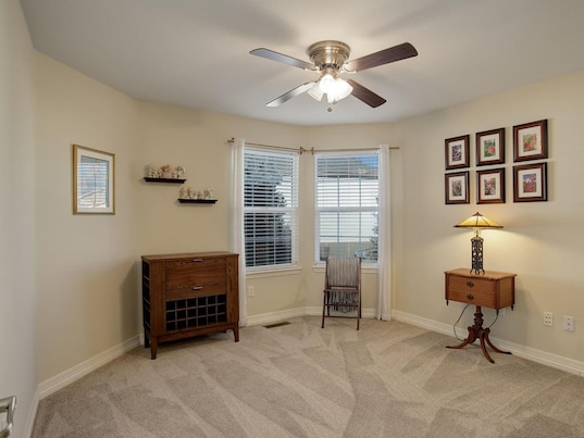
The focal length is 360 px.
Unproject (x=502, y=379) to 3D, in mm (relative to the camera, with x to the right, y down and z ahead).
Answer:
(1622, 1237, 2727)

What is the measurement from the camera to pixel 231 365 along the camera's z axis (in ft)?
10.0

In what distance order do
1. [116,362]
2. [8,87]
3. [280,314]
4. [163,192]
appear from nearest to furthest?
1. [8,87]
2. [116,362]
3. [163,192]
4. [280,314]

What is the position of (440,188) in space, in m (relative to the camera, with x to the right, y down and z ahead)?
(1.62, -0.33, 3.90)

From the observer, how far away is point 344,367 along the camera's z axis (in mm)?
2981

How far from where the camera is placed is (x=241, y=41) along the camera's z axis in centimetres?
244

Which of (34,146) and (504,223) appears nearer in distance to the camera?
(34,146)

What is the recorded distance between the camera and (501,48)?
2.47 meters

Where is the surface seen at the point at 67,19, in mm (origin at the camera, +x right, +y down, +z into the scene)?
(-1318, -1179, 2187)

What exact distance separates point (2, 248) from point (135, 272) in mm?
1934

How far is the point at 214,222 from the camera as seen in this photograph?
4042mm

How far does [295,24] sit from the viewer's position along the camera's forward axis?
2.20 meters

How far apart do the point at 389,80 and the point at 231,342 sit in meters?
2.84

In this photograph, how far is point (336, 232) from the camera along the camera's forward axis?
464cm

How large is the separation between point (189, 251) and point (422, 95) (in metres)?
2.81

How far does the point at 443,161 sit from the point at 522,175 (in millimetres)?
850

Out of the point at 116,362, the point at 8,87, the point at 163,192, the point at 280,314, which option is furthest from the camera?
the point at 280,314

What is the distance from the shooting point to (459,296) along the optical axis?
328 cm

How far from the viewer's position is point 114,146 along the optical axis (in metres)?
3.33

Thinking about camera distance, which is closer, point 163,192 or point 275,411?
point 275,411

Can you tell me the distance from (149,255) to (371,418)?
8.12 ft

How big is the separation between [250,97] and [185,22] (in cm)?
132

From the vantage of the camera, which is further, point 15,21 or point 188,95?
point 188,95
